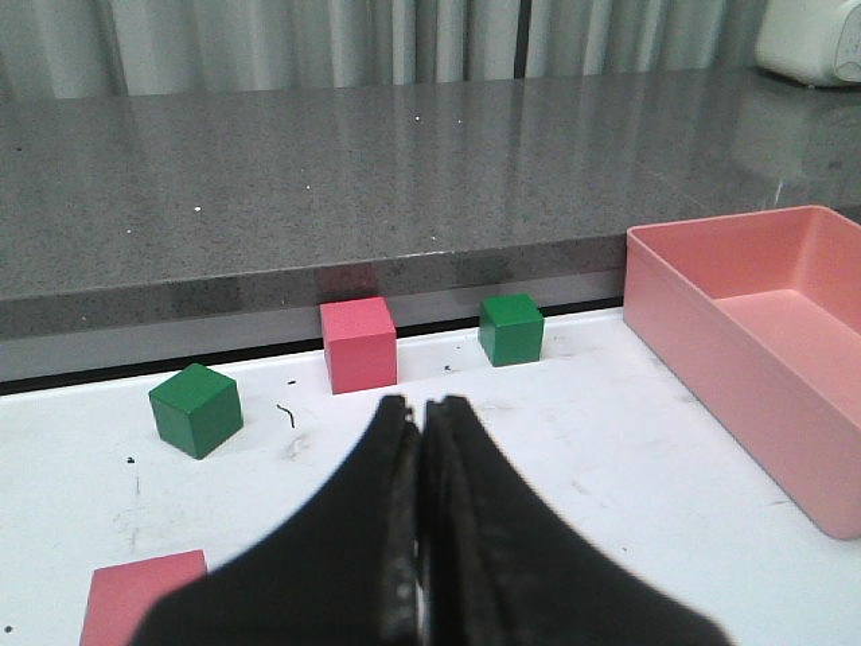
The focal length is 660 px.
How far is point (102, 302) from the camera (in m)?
0.571
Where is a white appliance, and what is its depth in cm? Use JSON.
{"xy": [809, 43], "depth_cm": 113.0}
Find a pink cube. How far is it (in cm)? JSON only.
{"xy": [359, 343], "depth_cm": 57.1}
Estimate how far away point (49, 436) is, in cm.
54.3
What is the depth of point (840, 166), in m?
0.859
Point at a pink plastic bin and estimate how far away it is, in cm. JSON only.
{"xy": [745, 302], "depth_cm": 73.5}
